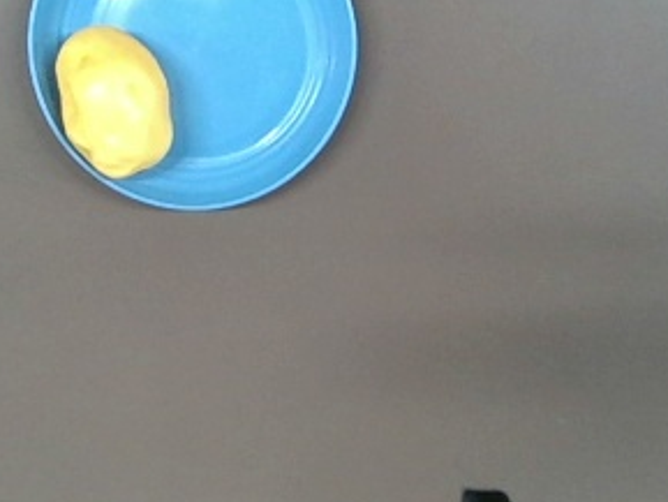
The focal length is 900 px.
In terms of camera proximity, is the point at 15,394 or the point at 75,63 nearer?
the point at 75,63

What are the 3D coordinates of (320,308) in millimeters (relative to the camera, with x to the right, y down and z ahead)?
(-10, 38, 598)

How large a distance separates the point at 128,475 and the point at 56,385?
8.0 centimetres

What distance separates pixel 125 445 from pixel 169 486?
0.139 ft

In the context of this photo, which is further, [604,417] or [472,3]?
[604,417]

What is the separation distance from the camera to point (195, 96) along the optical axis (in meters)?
0.555

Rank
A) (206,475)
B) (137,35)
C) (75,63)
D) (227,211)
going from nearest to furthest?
(75,63)
(137,35)
(227,211)
(206,475)

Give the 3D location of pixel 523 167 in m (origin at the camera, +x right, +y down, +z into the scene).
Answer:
(0.121, -0.054, 0.587)

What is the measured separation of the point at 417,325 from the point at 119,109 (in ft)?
0.797

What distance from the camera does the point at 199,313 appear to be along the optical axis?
592 millimetres

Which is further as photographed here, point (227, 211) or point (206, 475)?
point (206, 475)

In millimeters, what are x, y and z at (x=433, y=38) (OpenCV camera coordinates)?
(62, -134, 562)

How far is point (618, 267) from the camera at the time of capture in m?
0.609

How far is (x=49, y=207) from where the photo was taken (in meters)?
0.566

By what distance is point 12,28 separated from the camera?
538mm

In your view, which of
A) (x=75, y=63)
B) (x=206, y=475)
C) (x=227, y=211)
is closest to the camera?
(x=75, y=63)

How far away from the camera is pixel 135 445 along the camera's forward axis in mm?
610

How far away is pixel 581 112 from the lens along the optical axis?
1.909 feet

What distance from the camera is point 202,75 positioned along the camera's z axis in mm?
552

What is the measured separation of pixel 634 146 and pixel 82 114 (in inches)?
13.79

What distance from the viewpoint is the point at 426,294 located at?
602 millimetres

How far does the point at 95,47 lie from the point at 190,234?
13.8cm
